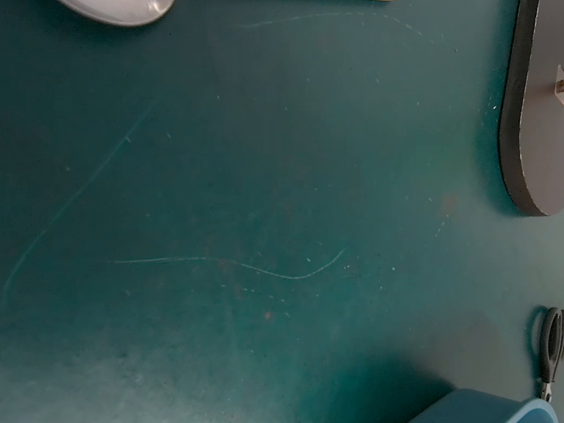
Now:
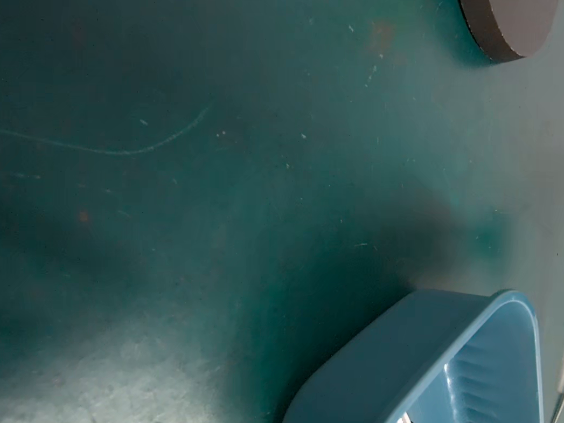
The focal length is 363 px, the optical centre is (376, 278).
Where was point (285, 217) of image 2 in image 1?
[375, 323]
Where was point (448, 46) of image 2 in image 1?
[494, 207]
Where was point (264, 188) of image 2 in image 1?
[365, 302]
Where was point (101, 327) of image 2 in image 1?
[260, 388]
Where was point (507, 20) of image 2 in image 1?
[538, 192]
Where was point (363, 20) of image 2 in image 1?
[439, 194]
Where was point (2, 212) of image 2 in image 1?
[231, 310]
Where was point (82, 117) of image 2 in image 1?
[279, 257]
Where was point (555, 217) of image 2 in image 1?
out of view
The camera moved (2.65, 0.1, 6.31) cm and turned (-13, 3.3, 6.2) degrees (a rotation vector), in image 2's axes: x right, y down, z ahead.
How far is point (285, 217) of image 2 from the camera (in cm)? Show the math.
Match in image 1: (375, 323)
Lens distortion: small
Corrected for the turn = (375, 323) rotated by (13, -3.3, -6.2) degrees = (354, 241)
Disparity in x = 354 − 285 = 69 px
Pixels from centre = 354 − 376 = -22 px
Depth = (focal length × move right − pixels from centre × move ahead) ÷ disparity = (363 × 2.65 − (-22) × 6.31) ÷ 69 = (961.95 − (-138.82)) ÷ 69 = 1100.77 ÷ 69 = 16.0 cm
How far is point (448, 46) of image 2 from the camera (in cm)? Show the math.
Match in image 1: (494, 207)
Lens distortion: small, but non-square pixels can throw off triangulation
Estimated depth ≈ 21.7 cm
